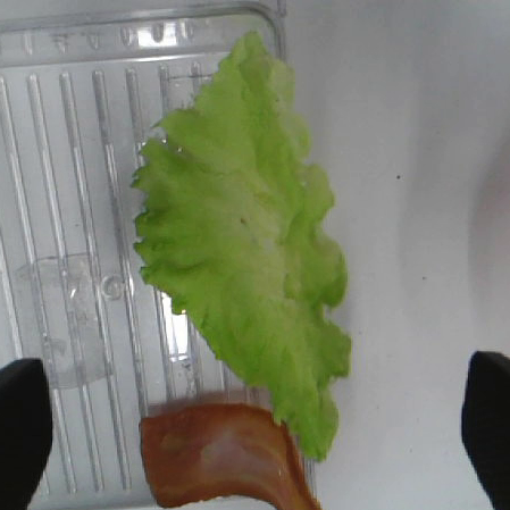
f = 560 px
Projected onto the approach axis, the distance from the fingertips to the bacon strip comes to 3 inches.
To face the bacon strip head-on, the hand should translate 1 inch left and 3 inches down.
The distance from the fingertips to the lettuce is 3 inches.
